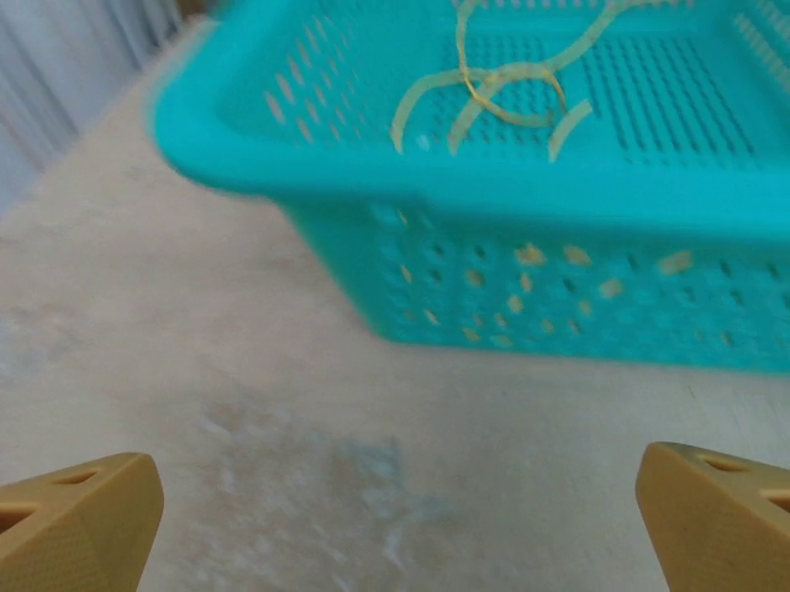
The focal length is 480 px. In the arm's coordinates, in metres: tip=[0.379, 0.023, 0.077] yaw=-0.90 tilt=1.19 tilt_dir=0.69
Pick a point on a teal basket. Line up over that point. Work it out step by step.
Teal basket: pixel (612, 233)
Where the gripper would land: (402, 550)
Gap right in the image ≈ 0.037 m
Gap up in the image ≈ 0.022 m
Image right, in the arm's axes = (cos(yaw), sin(yaw)) = (cos(-0.90), sin(-0.90)) = (0.622, -0.783)
Image up, in the arm's axes = (-sin(yaw), cos(yaw)) = (0.783, 0.622)
Move = gap right × image right + gap up × image up = 0.037 × (0.622, -0.783) + 0.022 × (0.783, 0.622) = (0.040, -0.015) m
Target = tip + move = (0.379, 0.023) + (0.040, -0.015) = (0.419, 0.008) m
Length of the move = √(0.040² + (-0.015)²) = 0.043 m
Lined up before the move (within 0.02 m)? 0.043 ≥ 0.02, so no
